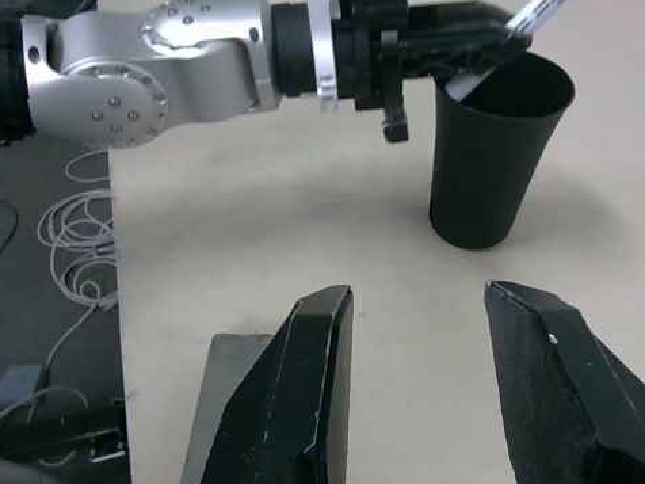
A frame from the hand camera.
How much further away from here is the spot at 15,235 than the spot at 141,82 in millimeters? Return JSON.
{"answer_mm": 954}
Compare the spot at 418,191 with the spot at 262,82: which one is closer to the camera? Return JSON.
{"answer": "spot at 262,82"}
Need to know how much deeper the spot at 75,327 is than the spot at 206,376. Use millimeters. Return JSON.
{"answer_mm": 798}
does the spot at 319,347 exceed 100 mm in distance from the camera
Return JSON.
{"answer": false}
